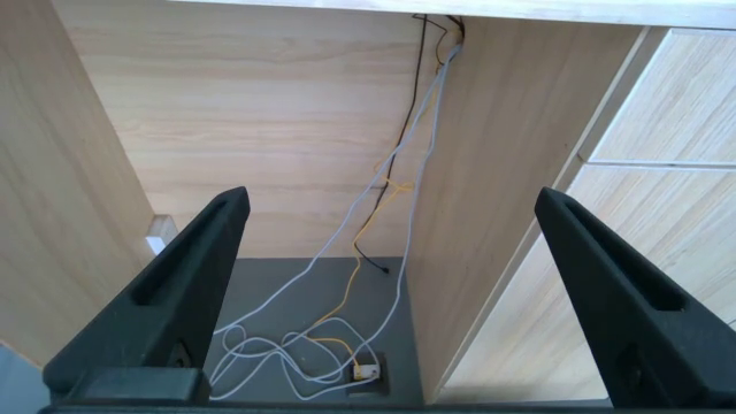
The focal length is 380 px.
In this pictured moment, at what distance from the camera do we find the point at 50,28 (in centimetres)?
68.3

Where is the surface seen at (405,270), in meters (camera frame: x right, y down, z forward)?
(0.121, 0.160, 1.195)

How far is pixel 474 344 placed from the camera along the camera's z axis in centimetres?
66.0

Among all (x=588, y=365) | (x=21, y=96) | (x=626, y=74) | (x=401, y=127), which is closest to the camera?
(x=626, y=74)

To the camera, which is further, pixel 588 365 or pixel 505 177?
pixel 588 365

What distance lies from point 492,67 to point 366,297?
2.448ft

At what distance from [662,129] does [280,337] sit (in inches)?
37.75

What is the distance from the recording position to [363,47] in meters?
0.751

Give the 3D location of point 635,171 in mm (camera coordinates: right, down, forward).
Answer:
(249, -44, 358)

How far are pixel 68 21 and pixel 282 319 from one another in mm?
802

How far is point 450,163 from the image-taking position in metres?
0.764

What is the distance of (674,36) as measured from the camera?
0.886 ft

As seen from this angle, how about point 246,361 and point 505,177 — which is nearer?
point 505,177

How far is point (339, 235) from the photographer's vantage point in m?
1.150

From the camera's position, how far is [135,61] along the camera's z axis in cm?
76.0

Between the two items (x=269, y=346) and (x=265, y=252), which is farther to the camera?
(x=265, y=252)

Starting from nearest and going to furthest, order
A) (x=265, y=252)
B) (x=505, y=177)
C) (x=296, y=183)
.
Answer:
1. (x=505, y=177)
2. (x=296, y=183)
3. (x=265, y=252)

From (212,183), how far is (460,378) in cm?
74.0

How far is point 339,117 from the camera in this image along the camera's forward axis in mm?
861

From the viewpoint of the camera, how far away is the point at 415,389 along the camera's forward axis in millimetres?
998

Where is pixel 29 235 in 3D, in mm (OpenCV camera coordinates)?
(-537, 25, 628)

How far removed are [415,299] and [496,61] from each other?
676 mm

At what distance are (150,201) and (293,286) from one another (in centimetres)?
44.8
